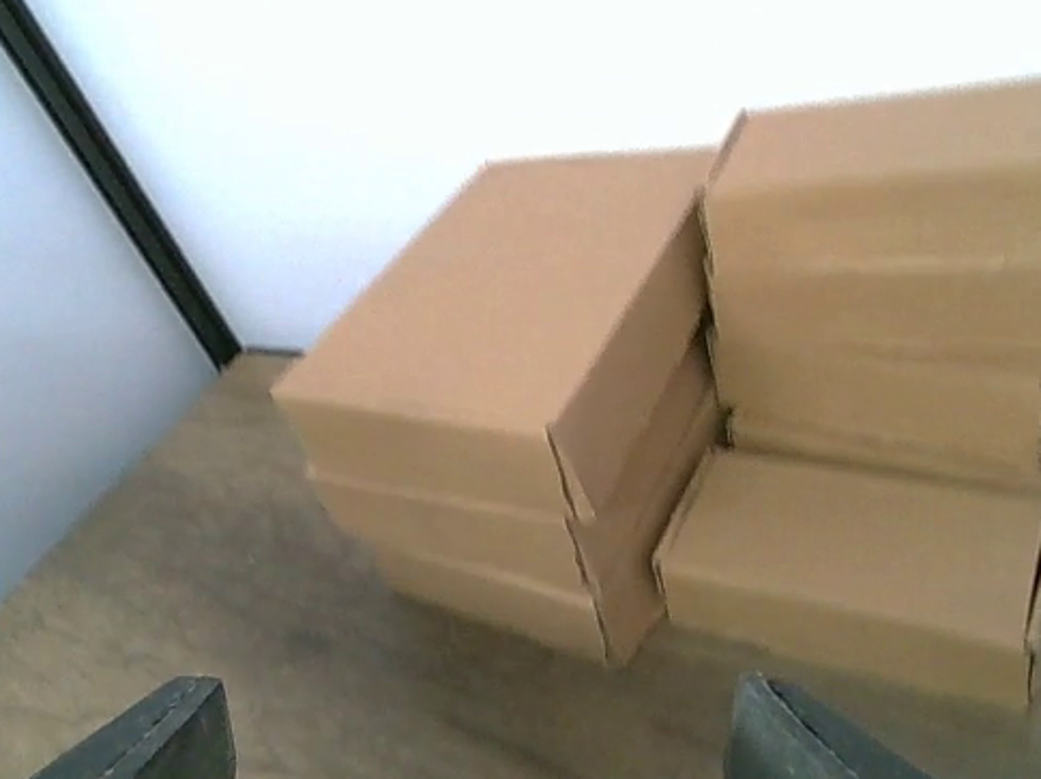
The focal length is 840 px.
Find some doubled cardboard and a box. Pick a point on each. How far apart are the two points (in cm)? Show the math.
Doubled cardboard: at (939, 312), depth ≈ 42.1 cm
Box: at (496, 370), depth ≈ 42.2 cm
Difference across the image ≈ 22.6 cm
Depth difference = 42.2 − 42.1 = 0.1 cm
Total distance = √(difference across the image² + depth difference²) = √(22.6² + 0.1²) = 22.6 cm
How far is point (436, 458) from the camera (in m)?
0.433
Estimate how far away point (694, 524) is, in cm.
47.8
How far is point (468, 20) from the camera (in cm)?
54.7
